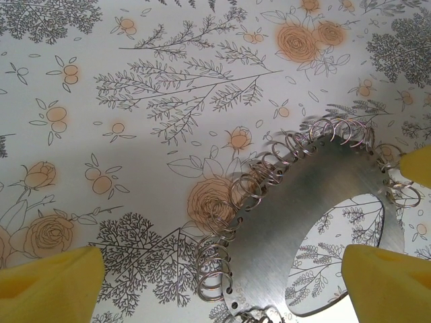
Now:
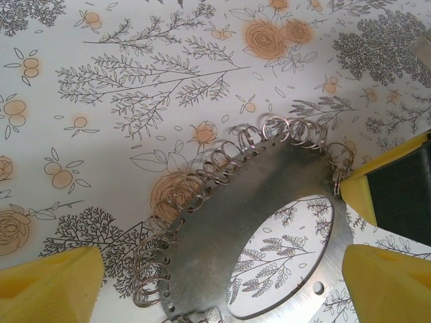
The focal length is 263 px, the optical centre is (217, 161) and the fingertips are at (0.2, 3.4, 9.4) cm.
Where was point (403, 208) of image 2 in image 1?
out of view
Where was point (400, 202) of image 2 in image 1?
out of view
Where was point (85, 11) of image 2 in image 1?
[120, 17]
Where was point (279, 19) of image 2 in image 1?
[310, 21]
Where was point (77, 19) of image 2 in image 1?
[113, 26]
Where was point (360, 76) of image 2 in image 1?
[395, 78]
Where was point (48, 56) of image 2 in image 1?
[86, 62]
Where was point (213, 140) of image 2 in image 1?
[247, 146]
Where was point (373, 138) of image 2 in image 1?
[410, 143]
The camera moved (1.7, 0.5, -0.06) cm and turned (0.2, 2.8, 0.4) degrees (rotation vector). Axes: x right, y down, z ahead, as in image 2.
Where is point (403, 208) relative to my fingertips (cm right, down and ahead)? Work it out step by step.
Same point in image 1: out of view, so can't triangulate
Depth by eye ≈ 15.6 cm
Right of the camera = (x - centre x) * depth / focal length = (403 - 217) * 15.6 / 263 = 11.0 cm
Down from the camera = (y - centre y) * depth / focal length = (208 - 161) * 15.6 / 263 = 2.8 cm
Offset = (right, down, depth) - fingertips = (11.0, 2.8, 15.6) - (0.2, 3.4, 9.4) = (10.8, -0.6, 6.2) cm
If I closed now, would that point be between the fingertips? no
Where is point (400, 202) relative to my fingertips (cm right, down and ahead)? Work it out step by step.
Same point in image 1: out of view, so can't triangulate
Depth by eye ≈ 15.6 cm
Right of the camera ≈ 11.0 cm
Down from the camera ≈ 2.5 cm
Offset = (right, down, depth) - fingertips = (11.0, 2.5, 15.6) - (0.2, 3.4, 9.4) = (10.8, -0.9, 6.2) cm
If I closed now, would that point be between the fingertips? no
